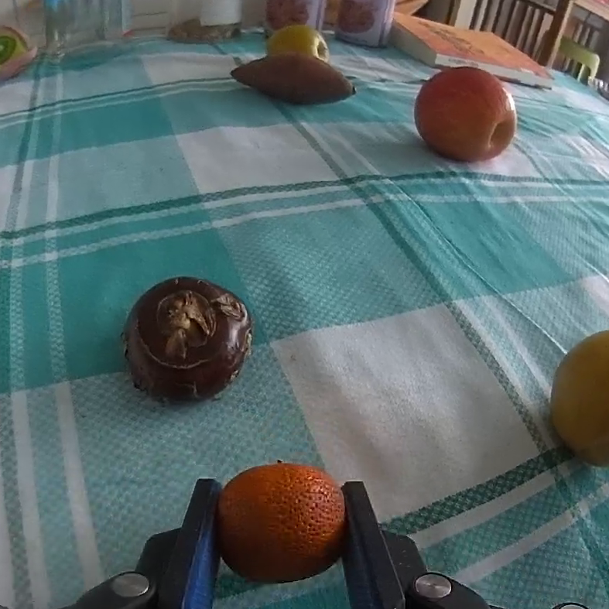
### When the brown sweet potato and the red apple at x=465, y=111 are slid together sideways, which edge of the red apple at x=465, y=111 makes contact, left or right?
left

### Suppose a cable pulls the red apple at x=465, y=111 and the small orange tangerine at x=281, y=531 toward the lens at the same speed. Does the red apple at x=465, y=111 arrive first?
no

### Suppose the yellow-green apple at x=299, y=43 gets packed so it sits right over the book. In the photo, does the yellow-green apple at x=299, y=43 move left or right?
right

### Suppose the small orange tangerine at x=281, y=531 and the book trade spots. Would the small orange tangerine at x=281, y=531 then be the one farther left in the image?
no

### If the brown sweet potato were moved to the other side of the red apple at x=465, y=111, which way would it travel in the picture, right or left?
right

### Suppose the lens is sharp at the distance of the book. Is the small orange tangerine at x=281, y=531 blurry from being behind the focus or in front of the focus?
in front of the focus

